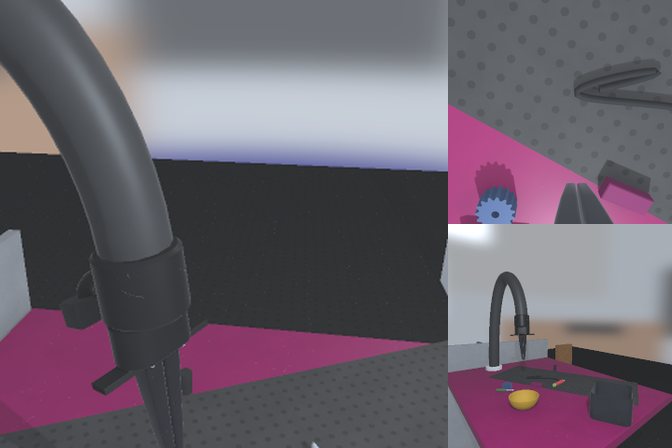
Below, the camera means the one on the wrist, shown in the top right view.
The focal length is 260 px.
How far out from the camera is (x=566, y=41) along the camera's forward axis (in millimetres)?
220

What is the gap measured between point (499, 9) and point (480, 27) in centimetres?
2.2

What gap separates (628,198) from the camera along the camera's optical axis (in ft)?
0.823

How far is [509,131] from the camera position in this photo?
0.240 metres

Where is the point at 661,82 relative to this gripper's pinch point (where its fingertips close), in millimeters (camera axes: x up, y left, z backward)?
(70, -84, -94)

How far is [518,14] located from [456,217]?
0.691ft

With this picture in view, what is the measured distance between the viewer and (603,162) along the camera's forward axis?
25.5 centimetres

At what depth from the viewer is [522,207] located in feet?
0.866

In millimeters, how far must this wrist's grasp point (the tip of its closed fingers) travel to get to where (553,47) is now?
128

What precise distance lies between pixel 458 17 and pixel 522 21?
5.3 cm

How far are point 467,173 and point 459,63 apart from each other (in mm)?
107

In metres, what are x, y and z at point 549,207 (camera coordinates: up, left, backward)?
(-0.100, 0.011, -0.266)

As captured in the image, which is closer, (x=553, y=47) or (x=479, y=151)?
(x=553, y=47)

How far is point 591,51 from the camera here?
22.4 centimetres

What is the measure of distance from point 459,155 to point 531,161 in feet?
0.227

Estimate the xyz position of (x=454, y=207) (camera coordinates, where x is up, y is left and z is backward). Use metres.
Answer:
(-0.098, 0.108, -0.259)

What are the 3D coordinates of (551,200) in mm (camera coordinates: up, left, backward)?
(-91, 9, -264)

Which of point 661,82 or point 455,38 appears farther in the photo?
point 661,82

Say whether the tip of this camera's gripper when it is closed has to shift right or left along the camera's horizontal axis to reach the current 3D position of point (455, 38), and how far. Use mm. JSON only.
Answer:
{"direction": "left", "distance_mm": 98}

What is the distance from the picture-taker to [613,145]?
0.820 feet

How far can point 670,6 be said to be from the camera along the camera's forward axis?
21.7cm

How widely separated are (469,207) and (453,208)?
0.016 m

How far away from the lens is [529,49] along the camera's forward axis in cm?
22.0
